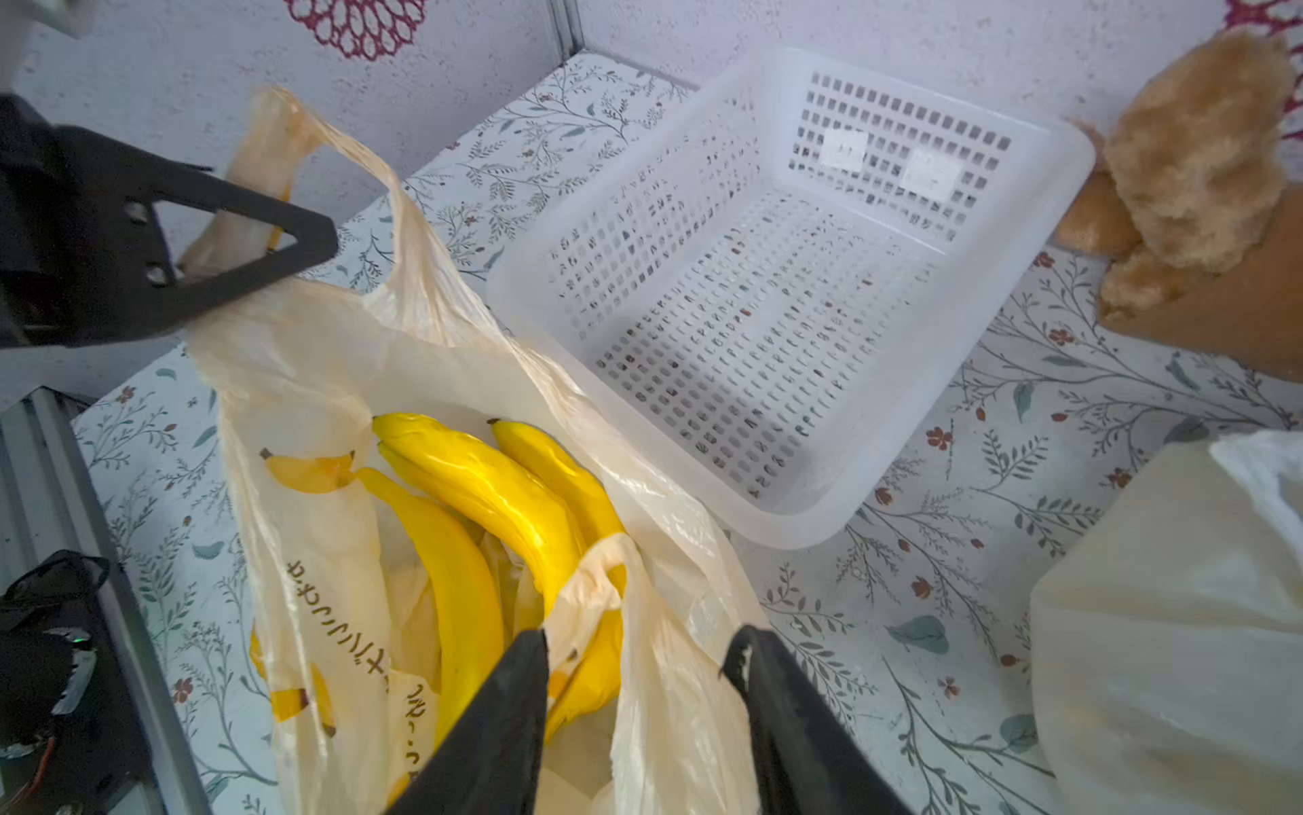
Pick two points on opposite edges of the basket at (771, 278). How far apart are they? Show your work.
True size ~ 26.4 cm
Edge pixels: (643, 139), (957, 367)
Size in the image = sqrt((957 - 643)**2 + (367 - 139)**2) = 388 px
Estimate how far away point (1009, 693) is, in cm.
25.6
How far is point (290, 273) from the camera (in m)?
0.194
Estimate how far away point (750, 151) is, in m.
0.433
